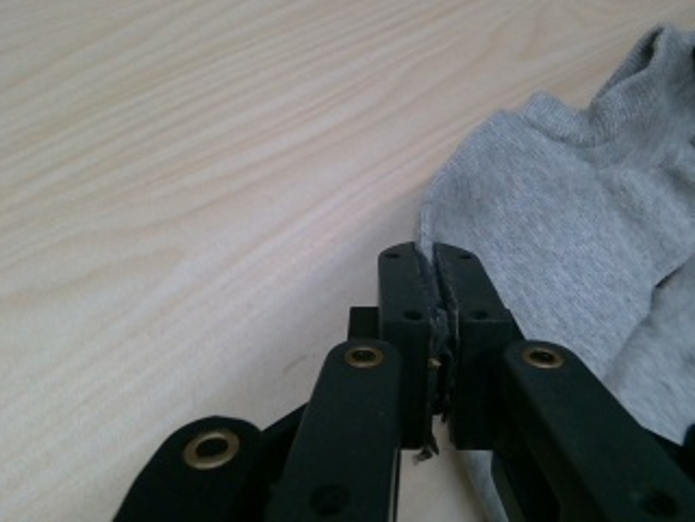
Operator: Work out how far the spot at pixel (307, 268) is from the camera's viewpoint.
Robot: The spot at pixel (307, 268) sits about 17.4 centimetres away.
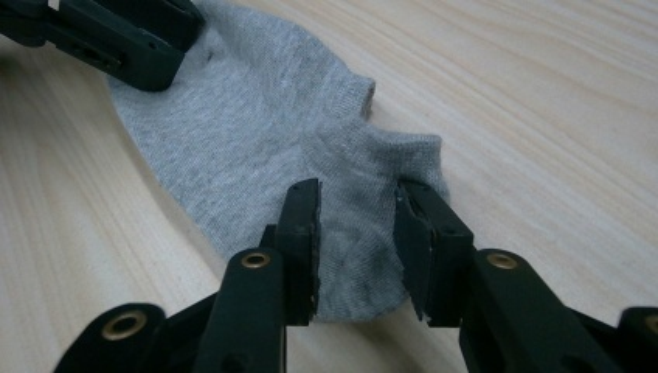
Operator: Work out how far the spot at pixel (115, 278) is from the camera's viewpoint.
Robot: The spot at pixel (115, 278) sits about 12.3 centimetres away.
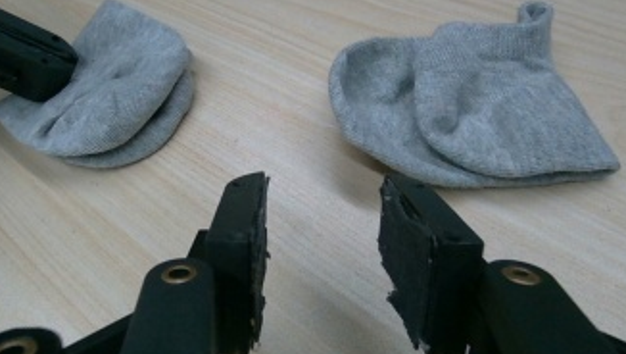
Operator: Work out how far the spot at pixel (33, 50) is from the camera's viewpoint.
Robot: The spot at pixel (33, 50) sits about 16.9 centimetres away.
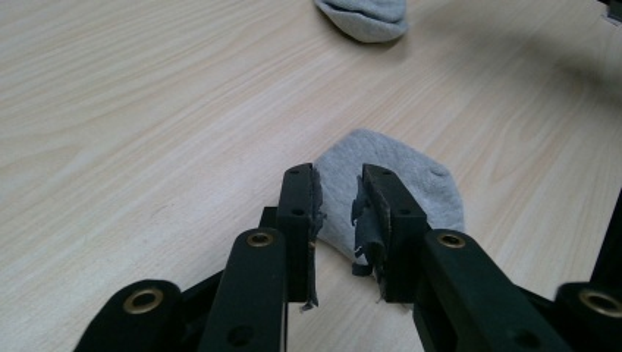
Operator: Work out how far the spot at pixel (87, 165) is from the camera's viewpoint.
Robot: The spot at pixel (87, 165) sits about 16.1 centimetres away.
